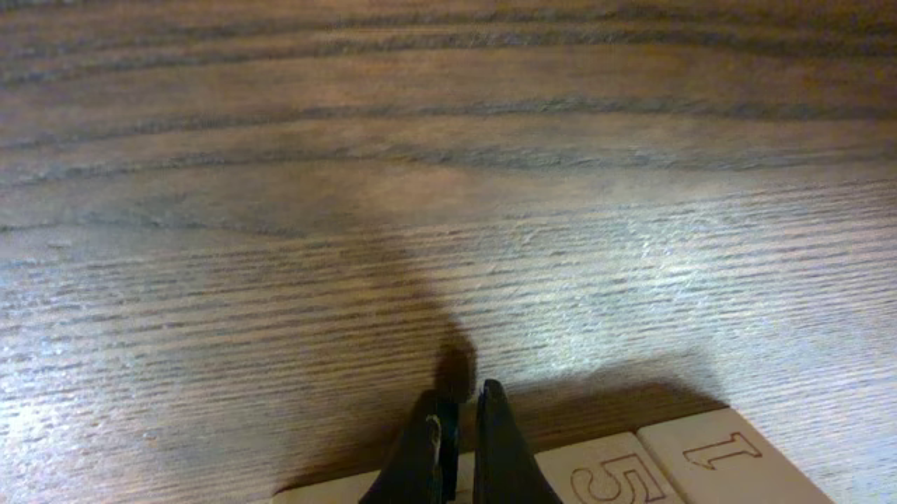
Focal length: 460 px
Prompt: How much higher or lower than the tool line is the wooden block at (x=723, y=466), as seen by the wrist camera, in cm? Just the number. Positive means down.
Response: +2.1

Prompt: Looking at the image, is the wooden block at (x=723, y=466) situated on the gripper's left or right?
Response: right

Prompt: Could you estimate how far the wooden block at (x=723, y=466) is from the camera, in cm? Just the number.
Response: 10.7

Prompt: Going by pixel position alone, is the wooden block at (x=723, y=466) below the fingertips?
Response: yes

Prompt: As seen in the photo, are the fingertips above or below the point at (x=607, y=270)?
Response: below

